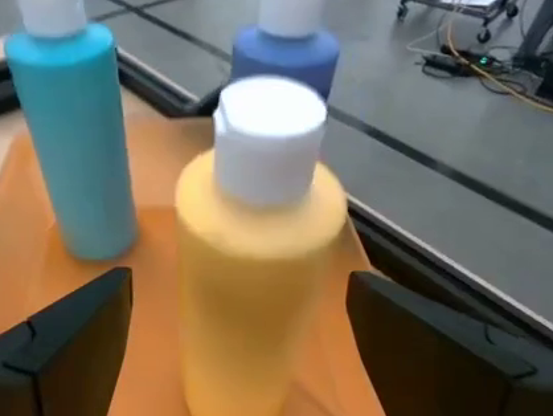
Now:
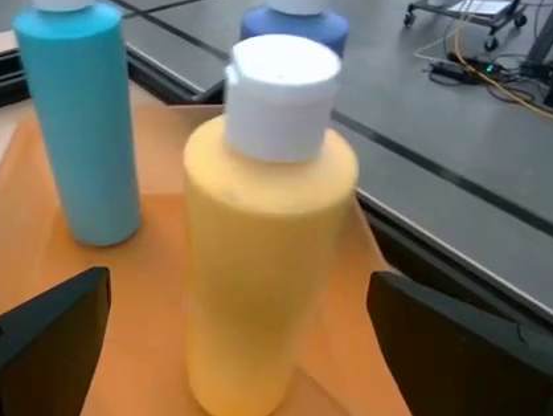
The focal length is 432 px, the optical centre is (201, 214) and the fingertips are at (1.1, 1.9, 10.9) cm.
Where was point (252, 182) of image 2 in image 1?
[241, 225]
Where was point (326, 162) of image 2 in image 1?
[315, 201]
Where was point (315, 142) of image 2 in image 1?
[303, 185]
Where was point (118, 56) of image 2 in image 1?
[110, 77]
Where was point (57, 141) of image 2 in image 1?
[52, 163]
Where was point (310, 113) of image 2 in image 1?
[296, 160]
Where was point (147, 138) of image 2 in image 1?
[140, 149]
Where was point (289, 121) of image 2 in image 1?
[275, 168]
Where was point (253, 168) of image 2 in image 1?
[242, 211]
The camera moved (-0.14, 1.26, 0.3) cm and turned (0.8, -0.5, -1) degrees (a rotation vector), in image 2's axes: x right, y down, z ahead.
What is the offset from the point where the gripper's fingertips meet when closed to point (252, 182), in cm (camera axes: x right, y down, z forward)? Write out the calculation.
In image 1: (241, 225)
Lens distortion: small
With the camera's turn undone = (241, 225) rotated by (-0.8, 0.5, 1) degrees = (245, 232)
Shift in y = 232 − 182 = 50 px
Pixels from centre = 232 − 214 = 18 px
Depth = (focal length × move down − pixels from centre × move ahead) / shift = (432 × 1.26 − 18 × 0.3) / 50 = (544.32 − 5.4) / 50 = 538.92 / 50 = 10.8 cm
Right of the camera = (x − centre x) × depth / focal length = (252 − 201) × 10.8 / 432 = 1.3 cm
Down from the camera = (y − centre y) × depth / focal length = (182 − 214) × 10.8 / 432 = -0.8 cm
Offset = (right, down, depth) − fingertips = (1.3, -0.8, 10.8) − (1.1, 1.9, 10.9) = (0.2, -2.7, -0.1) cm
If I closed now, would that point be between the fingertips? no
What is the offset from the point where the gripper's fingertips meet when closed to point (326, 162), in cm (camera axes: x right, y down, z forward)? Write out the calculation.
In image 1: (315, 201)
Lens distortion: small
With the camera's turn undone = (315, 201) rotated by (-0.8, 0.5, 1) degrees = (319, 209)
Shift in y = 209 − 162 = 47 px
Pixels from centre = 209 − 214 = -5 px
Depth = (focal length × move down − pixels from centre × move ahead) / shift = (432 × 1.26 − (-5) × 0.3) / 47 = (544.32 − (-1.5)) / 47 = 545.82 / 47 = 11.6 cm
Right of the camera = (x − centre x) × depth / focal length = (326 − 201) × 11.6 / 432 = 3.4 cm
Down from the camera = (y − centre y) × depth / focal length = (162 − 214) × 11.6 / 432 = -1.4 cm
Offset = (right, down, depth) − fingertips = (3.4, -1.4, 11.6) − (1.1, 1.9, 10.9) = (2.3, -3.3, 0.7) cm
If I closed now, would that point be between the fingertips? no
